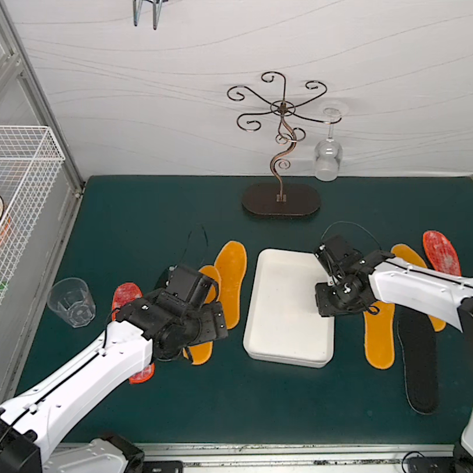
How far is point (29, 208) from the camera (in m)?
0.713
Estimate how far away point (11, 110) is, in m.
0.966
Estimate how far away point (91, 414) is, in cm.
50.2
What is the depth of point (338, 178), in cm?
102.8
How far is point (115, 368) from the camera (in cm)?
51.2
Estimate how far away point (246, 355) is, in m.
0.896
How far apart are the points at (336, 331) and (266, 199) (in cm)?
42.0
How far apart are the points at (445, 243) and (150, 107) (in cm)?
82.9
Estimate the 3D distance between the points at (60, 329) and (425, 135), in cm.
103.9
